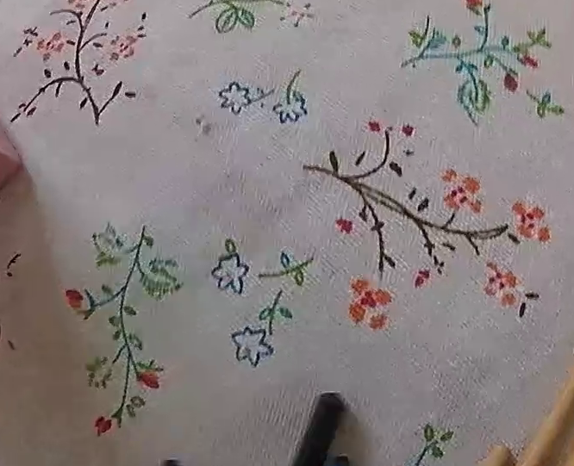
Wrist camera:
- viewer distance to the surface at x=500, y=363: 12 cm
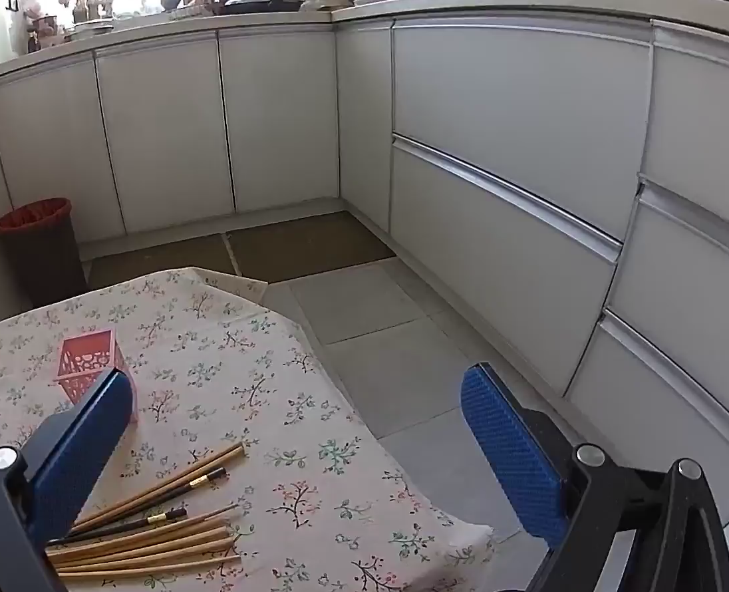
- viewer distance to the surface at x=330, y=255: 134 cm
